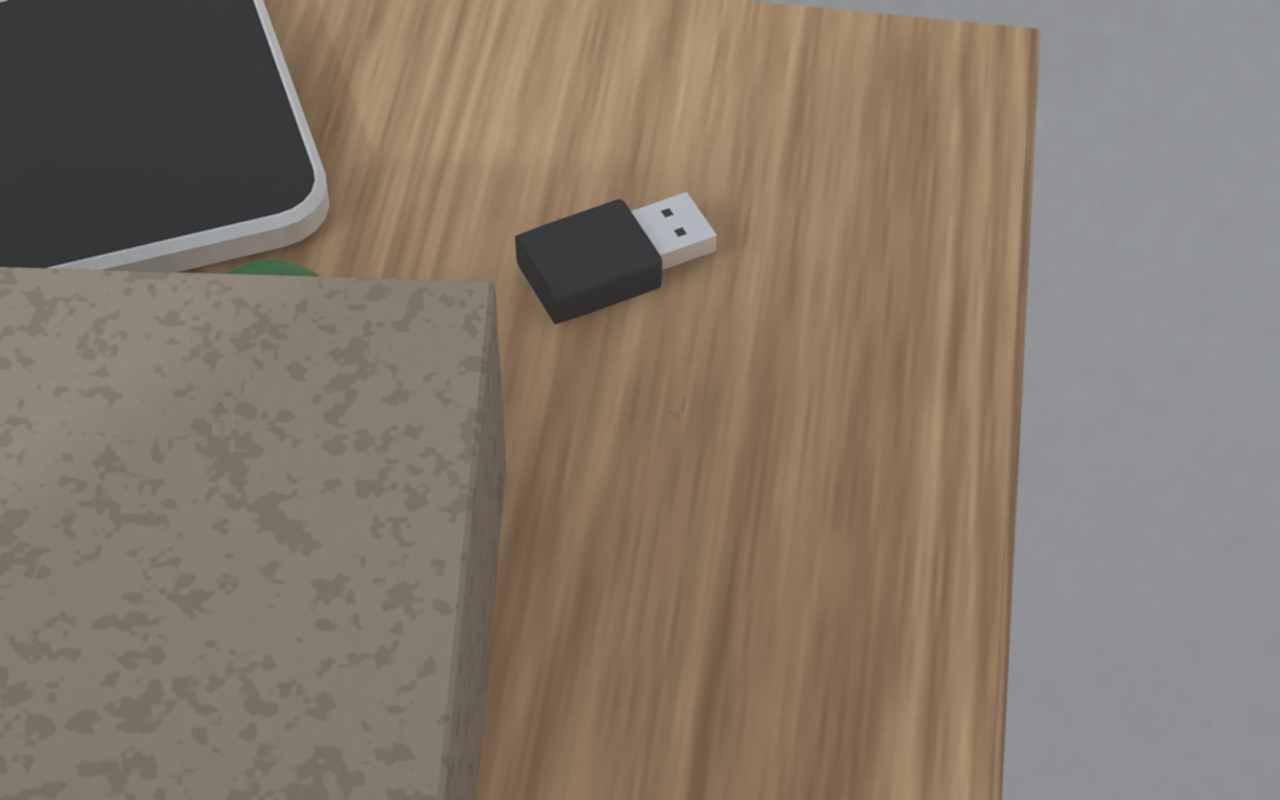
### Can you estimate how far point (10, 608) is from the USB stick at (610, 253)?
137 millimeters.

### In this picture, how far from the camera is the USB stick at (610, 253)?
427 millimeters.

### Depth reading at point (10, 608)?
331 millimeters.

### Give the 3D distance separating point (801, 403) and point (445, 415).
85 millimeters.

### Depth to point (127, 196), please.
435 millimeters.

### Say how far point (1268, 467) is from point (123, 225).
1064 millimeters.

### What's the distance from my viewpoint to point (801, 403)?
416 millimeters.

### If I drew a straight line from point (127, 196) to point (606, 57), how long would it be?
98 millimeters.

